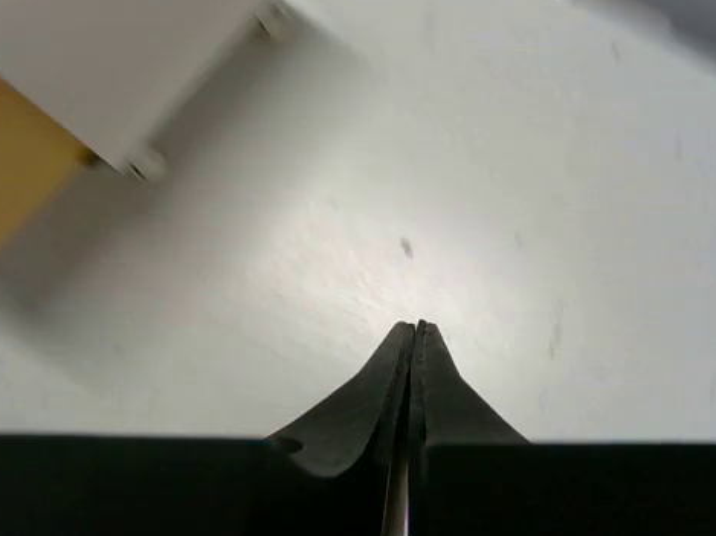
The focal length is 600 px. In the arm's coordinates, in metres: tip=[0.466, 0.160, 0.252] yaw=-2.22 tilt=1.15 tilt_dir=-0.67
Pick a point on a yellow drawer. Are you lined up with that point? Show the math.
Yellow drawer: pixel (16, 154)
Where the gripper would land if lowered vertically: (408, 393)
Offset right in the image: about -0.165 m
Offset up in the image: about 0.085 m
Image right, in the arm's axes = (cos(yaw), sin(yaw)) = (cos(-2.22), sin(-2.22)) = (-0.605, -0.797)
Image up, in the arm's axes = (-sin(yaw), cos(yaw)) = (0.797, -0.605)
Move = offset right * image right + offset up * image up = -0.165 * (-0.605, -0.797) + 0.085 * (0.797, -0.605) = (0.168, 0.080) m
Goal = tip + move = (0.466, 0.160) + (0.168, 0.080) = (0.634, 0.240) m
Distance to move = sqrt(0.168^2 + 0.080^2) = 0.186 m
Lined up (within 0.02 m)? 0.186 >= 0.02, so no
